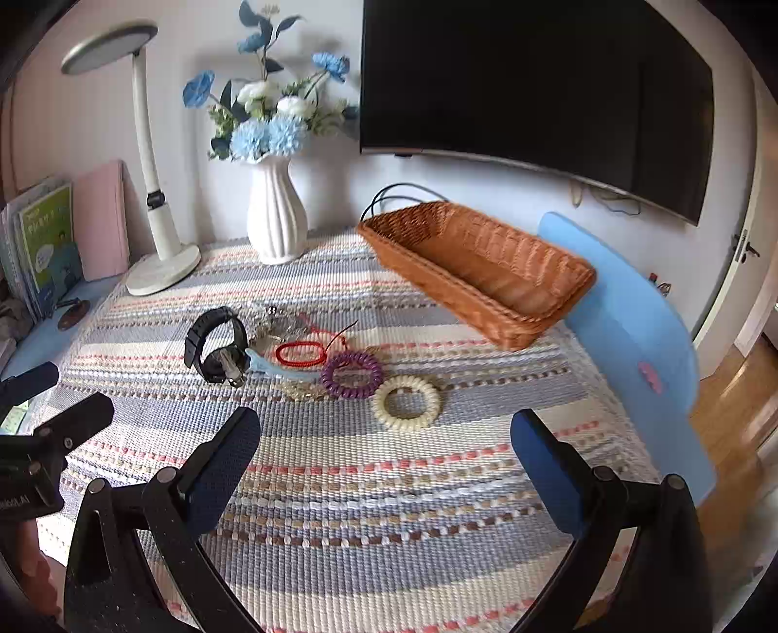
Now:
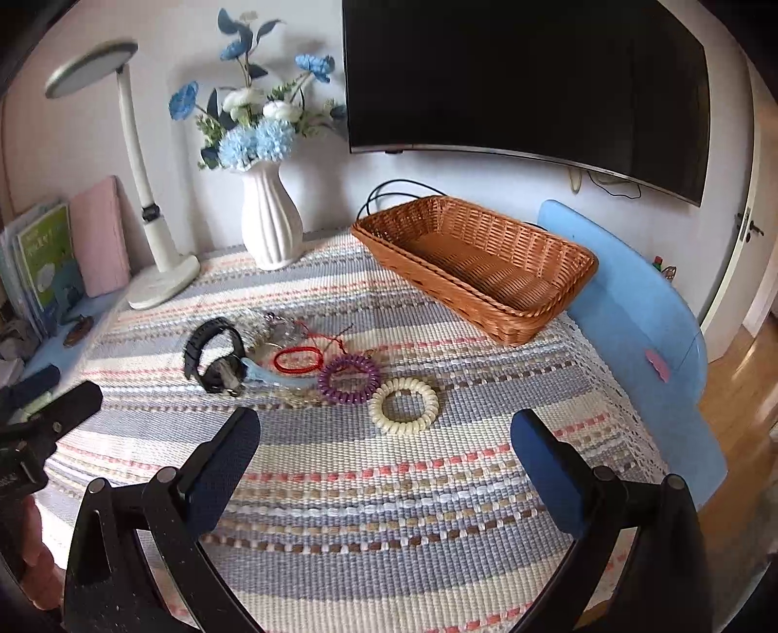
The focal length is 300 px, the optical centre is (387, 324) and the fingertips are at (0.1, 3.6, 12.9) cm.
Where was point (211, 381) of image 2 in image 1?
[211, 371]
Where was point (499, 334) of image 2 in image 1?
[499, 338]
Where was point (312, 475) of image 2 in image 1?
[313, 468]
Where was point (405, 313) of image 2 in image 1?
[407, 313]
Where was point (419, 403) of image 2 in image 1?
[421, 401]
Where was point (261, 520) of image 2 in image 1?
[260, 512]
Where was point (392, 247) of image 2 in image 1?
[398, 248]
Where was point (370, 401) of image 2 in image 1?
[373, 397]
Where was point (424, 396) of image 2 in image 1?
[425, 394]
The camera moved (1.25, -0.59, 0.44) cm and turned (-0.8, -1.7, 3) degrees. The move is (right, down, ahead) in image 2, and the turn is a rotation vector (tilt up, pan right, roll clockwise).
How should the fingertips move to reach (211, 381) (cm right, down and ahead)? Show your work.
Match in image 1: (211, 371)
Lens distortion: too large to triangulate
Estimated depth ≈ 25.4 cm
Right of the camera ≈ -17.4 cm
Down from the camera ≈ 5.6 cm
Offset = (right, down, depth) - fingertips = (-17.4, 5.6, 25.4) - (0.1, 3.6, 12.9) = (-17.5, 2.0, 12.5) cm
Is that point where the fingertips would close? no
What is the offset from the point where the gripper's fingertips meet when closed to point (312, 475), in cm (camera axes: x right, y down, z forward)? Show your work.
Match in image 1: (313, 468)
Lens distortion: too large to triangulate
Estimated depth ≈ 19.7 cm
Right of the camera ≈ -5.6 cm
Down from the camera ≈ 11.2 cm
Offset = (right, down, depth) - fingertips = (-5.6, 11.2, 19.7) - (0.1, 3.6, 12.9) = (-5.7, 7.6, 6.8) cm
Is that point where the fingertips would close? no
